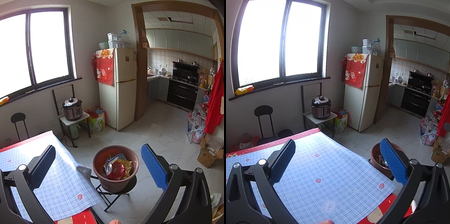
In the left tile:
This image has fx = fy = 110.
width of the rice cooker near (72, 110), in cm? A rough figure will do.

~27 centimetres

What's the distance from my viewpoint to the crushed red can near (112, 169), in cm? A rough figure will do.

~48 centimetres

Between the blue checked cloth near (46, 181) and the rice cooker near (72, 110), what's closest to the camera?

the blue checked cloth

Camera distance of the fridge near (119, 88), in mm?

~1470 millimetres

